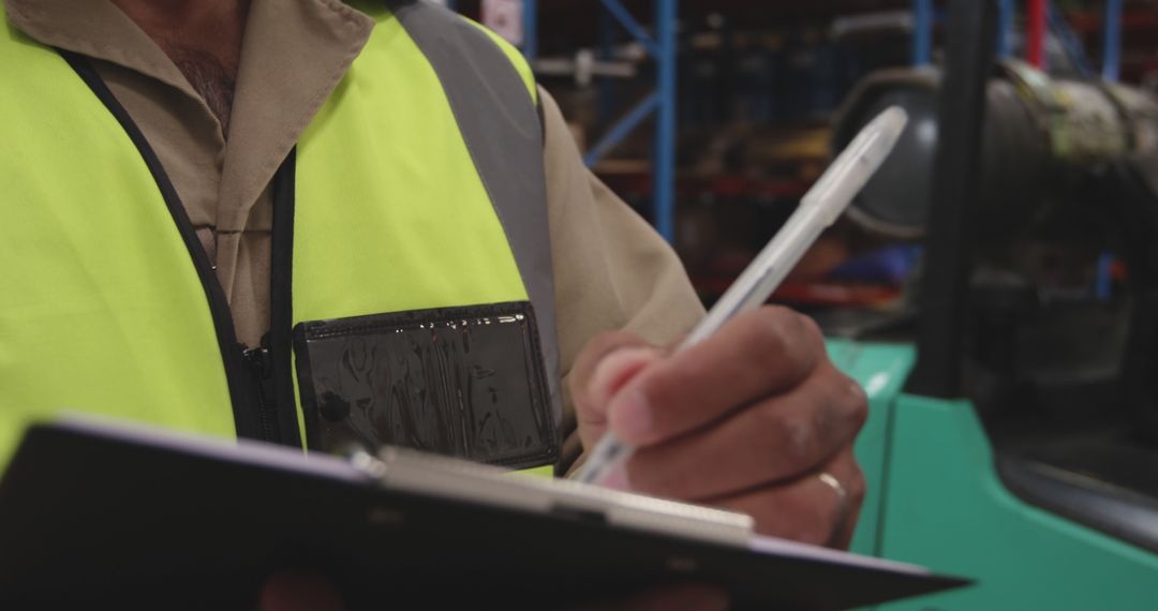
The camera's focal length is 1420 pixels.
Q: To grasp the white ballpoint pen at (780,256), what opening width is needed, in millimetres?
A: Approximately 9 millimetres
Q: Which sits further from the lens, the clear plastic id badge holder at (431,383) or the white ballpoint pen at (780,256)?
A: The clear plastic id badge holder
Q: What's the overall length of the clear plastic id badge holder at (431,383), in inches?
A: Approximately 3.9 inches
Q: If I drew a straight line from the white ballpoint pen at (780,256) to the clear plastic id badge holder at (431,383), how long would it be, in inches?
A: Approximately 7.8 inches
